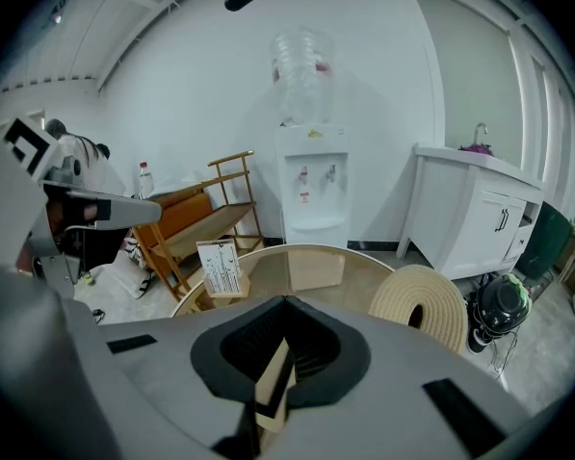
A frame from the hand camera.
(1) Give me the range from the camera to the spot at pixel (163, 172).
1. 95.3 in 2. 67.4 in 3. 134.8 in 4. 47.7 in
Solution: 4
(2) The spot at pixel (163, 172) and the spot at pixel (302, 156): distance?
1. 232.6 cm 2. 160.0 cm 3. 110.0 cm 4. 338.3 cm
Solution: 2
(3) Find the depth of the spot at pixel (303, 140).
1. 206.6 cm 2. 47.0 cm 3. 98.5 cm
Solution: 2
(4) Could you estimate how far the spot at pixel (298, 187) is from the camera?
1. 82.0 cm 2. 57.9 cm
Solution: 2
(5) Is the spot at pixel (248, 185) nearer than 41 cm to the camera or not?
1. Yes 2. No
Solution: 2
